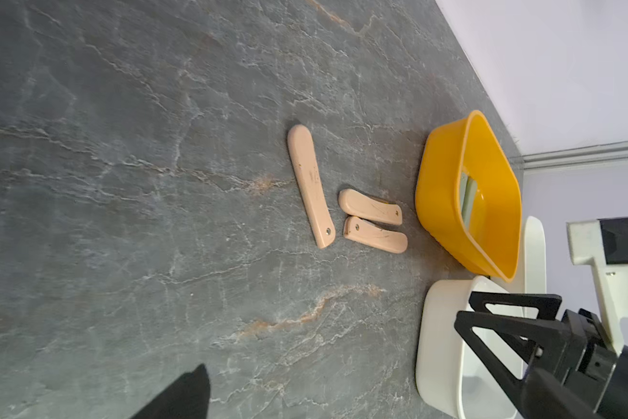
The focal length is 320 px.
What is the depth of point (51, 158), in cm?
16.1
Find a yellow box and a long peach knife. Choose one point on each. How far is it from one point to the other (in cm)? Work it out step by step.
Yellow box: pixel (462, 146), depth ≈ 37.7 cm
Long peach knife: pixel (301, 152), depth ≈ 26.7 cm
Gap in the image plane ≈ 17.0 cm
Depth gap = 37.7 − 26.7 = 11.0 cm
Straight-line distance = √(gap in the image plane² + depth gap²) = √(17.0² + 11.0²) = 20.2 cm
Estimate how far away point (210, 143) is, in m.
0.221
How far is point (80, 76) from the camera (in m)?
0.170
